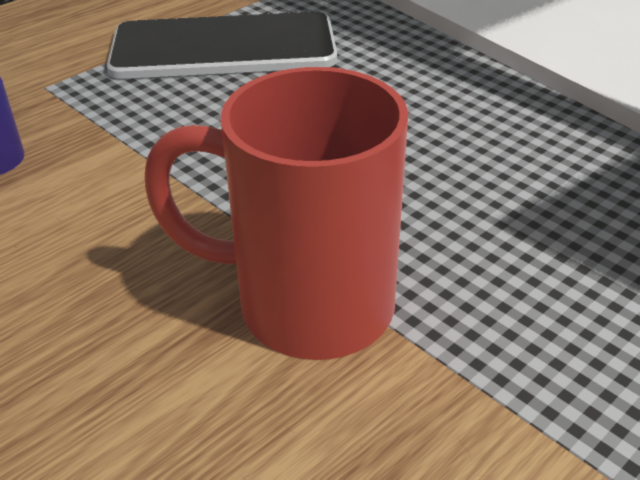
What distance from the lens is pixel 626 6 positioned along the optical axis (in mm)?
535

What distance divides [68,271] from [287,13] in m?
0.265

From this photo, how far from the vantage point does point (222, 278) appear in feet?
1.158

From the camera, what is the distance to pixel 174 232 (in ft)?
1.065

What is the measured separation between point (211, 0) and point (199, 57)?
104mm

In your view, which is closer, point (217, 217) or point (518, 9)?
point (217, 217)

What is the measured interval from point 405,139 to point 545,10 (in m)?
0.307

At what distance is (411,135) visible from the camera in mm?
438

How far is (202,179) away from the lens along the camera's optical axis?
1.344 feet

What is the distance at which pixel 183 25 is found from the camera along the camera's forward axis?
528mm

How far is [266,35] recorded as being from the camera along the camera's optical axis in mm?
515

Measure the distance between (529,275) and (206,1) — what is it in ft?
1.125

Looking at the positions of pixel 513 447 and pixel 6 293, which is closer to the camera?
pixel 513 447

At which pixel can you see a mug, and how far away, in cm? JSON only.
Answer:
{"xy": [302, 211], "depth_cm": 26.7}

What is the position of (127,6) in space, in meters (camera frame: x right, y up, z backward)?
(-0.139, 0.169, -0.571)

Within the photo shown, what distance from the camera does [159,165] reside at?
30.3 cm

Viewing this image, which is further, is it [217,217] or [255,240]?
[217,217]

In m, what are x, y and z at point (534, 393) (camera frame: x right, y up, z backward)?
(0.082, -0.059, -0.302)
